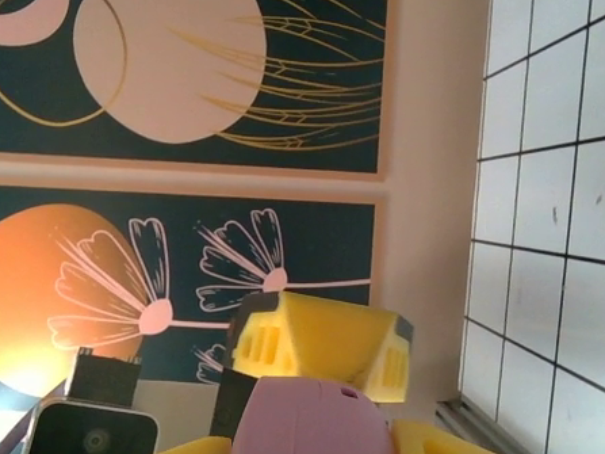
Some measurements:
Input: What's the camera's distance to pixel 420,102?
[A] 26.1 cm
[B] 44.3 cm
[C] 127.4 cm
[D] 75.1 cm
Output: D
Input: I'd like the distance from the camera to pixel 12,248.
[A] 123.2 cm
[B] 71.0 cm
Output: B
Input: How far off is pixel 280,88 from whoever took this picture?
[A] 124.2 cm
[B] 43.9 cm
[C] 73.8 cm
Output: C
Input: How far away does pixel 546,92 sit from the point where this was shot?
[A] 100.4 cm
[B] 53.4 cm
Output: B
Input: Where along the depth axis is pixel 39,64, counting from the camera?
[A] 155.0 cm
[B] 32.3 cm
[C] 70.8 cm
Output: C
